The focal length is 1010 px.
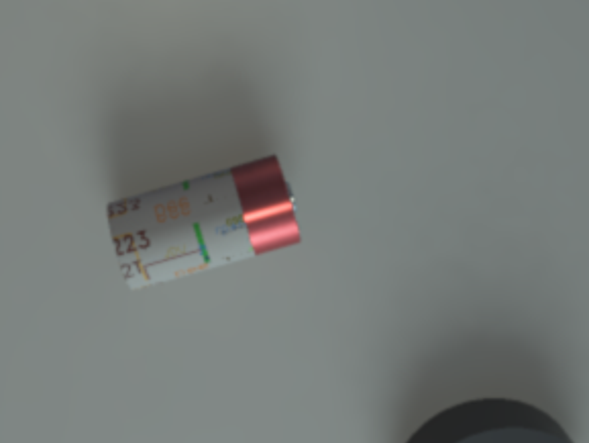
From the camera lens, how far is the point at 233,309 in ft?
1.019

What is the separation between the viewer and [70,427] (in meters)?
0.316

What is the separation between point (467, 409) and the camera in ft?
1.070

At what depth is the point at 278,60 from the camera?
0.289 m

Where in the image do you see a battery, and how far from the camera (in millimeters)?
[202,223], 274 millimeters

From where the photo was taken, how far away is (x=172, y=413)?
319 millimetres

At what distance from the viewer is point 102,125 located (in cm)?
28.8

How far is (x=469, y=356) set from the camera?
12.82 inches
